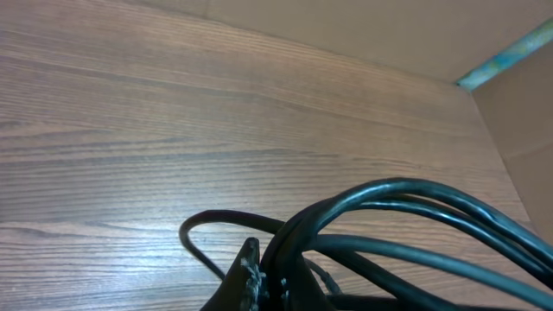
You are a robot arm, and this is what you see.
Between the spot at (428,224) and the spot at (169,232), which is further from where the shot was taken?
the spot at (428,224)
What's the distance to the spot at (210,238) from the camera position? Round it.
35 cm
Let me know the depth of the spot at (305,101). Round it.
52 cm
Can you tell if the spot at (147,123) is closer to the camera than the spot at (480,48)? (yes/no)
yes
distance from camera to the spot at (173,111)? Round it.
41 cm
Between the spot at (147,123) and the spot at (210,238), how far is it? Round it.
18 cm
